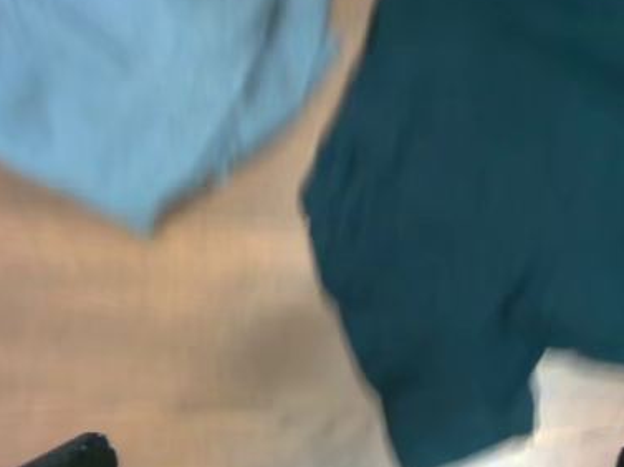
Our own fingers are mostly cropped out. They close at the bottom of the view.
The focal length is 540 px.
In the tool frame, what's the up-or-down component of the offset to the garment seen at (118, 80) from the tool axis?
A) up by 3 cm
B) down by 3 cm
A
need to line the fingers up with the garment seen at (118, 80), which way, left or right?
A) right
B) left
B
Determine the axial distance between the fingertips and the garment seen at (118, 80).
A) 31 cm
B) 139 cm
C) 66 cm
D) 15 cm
A
